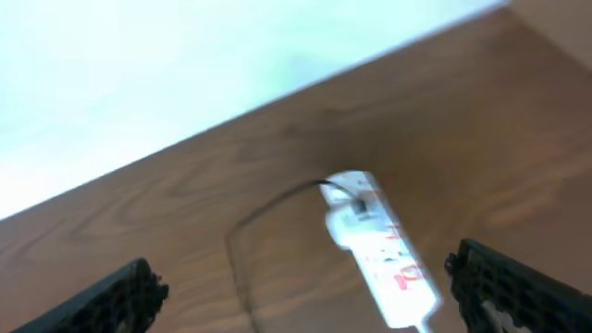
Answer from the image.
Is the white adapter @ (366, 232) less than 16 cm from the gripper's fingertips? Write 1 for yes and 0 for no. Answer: 0
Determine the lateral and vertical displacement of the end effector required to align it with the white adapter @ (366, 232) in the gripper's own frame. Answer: right by 8.8 cm and down by 15.6 cm
